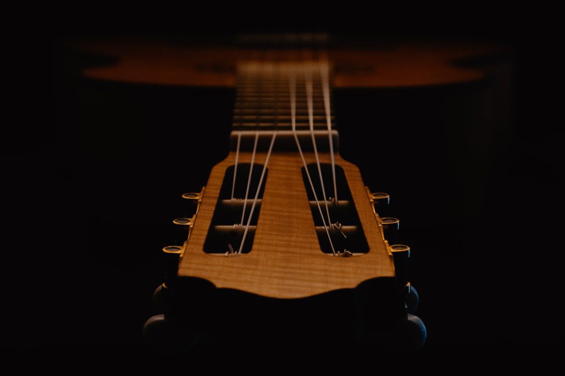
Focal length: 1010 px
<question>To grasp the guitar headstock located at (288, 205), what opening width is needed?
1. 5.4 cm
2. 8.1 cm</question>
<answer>2.</answer>
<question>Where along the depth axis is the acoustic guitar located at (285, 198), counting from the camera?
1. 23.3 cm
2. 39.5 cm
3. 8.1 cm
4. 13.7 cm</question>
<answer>2.</answer>
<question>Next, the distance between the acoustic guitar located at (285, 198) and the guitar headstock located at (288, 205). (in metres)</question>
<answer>0.007 m</answer>
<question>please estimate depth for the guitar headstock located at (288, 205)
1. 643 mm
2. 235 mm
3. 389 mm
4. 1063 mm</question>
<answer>3.</answer>
